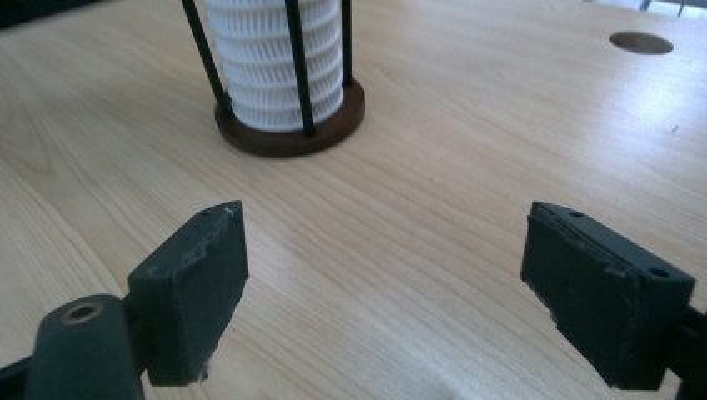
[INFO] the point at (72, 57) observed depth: 35.3 cm
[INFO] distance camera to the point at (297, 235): 19.1 cm
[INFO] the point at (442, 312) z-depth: 15.8 cm
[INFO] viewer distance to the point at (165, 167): 23.2 cm
